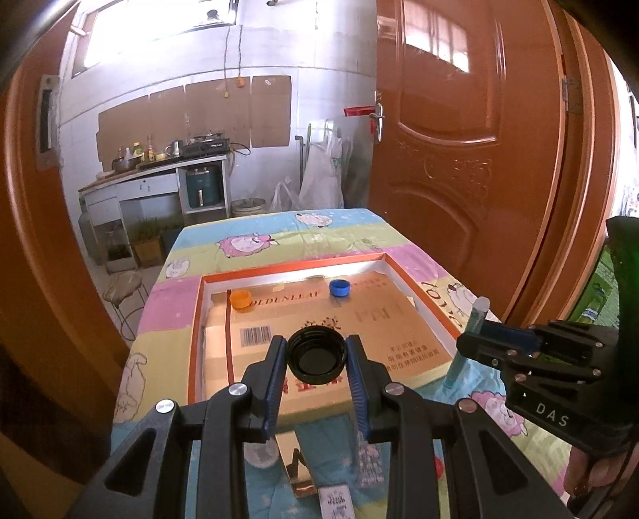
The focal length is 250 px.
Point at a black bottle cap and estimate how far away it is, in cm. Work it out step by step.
Position in the image: (316, 354)
Endpoints: (316, 325), (316, 385)
Span in pixels = 385 - 325 = 60 px
Actual span ~ 3.1 cm
Depth = focal length * actual span / span in pixels = 250 * 3.1 / 60 = 12.9 cm
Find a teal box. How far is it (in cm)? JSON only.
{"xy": [477, 315], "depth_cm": 14.4}
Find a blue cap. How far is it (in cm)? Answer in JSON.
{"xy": [340, 288], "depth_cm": 36.2}
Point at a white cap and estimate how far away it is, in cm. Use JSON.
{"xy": [262, 453], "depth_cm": 16.2}
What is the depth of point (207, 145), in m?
1.279
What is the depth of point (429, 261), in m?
0.458
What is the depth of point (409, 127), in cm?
74.1
